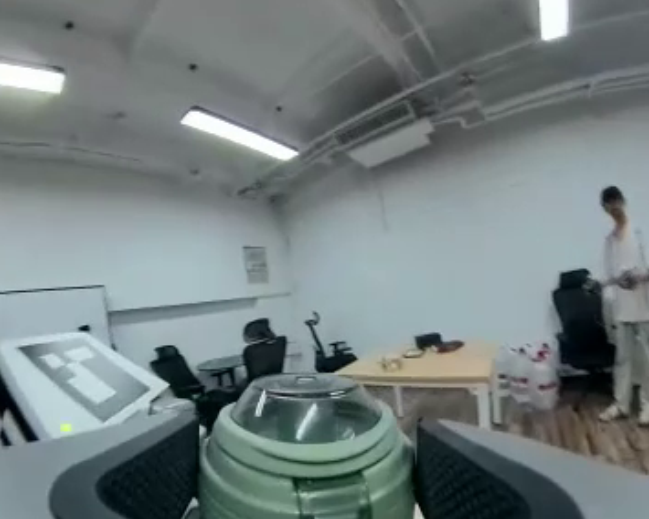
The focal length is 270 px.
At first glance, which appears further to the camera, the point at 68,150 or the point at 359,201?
the point at 359,201

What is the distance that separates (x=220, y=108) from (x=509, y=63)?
2.949 meters

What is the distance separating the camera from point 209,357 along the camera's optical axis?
3.167 meters

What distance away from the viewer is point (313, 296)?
4.269 metres

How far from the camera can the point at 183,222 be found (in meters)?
3.266

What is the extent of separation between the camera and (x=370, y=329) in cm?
367.6

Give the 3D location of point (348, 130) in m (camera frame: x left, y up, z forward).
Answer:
(-0.268, 1.416, 2.921)

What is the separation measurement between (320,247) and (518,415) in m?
3.243

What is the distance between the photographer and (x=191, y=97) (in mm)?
2411

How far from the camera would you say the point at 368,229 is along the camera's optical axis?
373.4 cm

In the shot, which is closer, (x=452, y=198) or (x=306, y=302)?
(x=452, y=198)

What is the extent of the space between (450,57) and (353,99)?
1180mm

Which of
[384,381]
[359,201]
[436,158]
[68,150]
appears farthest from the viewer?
[359,201]

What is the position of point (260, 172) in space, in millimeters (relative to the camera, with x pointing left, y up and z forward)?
(856, 1190, 3632)

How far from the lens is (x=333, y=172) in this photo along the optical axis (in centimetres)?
406.1

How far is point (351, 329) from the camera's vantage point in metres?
3.843

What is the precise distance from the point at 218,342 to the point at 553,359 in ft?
12.152

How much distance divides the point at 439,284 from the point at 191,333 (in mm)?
3066

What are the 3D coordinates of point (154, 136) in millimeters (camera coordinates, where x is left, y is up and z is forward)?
(1900, 1446, 2711)

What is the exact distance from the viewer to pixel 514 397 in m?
2.109

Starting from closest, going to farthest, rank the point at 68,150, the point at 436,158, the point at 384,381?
1. the point at 384,381
2. the point at 68,150
3. the point at 436,158

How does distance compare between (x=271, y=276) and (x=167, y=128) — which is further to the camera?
(x=271, y=276)

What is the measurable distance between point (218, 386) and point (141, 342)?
105.1 cm
